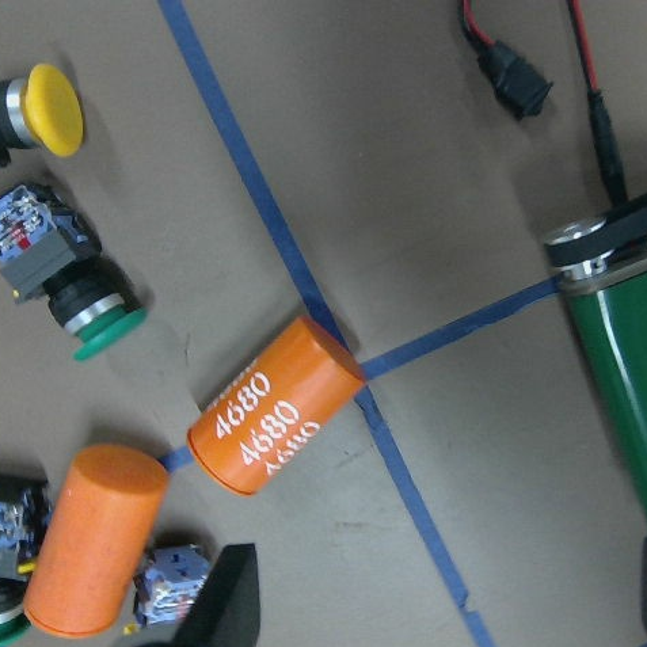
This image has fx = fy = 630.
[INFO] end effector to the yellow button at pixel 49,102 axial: 12.4cm
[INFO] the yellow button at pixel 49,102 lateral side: left
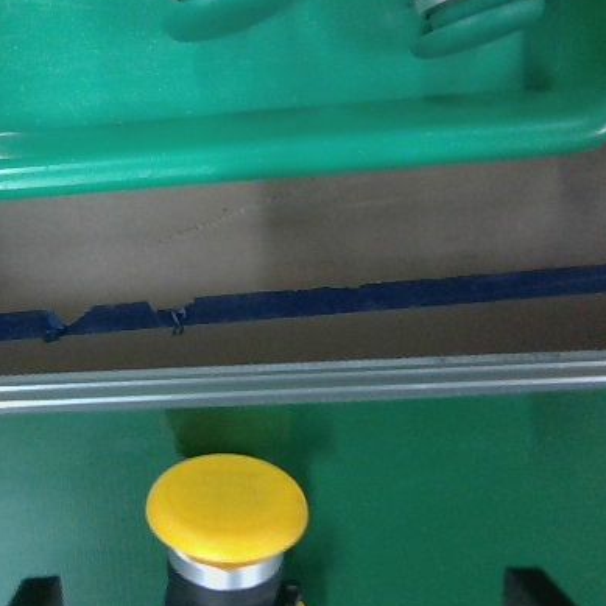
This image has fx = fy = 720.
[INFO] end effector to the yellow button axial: 2.8cm
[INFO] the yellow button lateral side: left
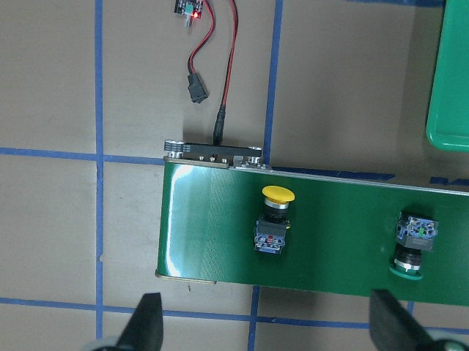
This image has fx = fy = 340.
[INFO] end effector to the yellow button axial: 24.8cm
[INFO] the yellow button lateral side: right
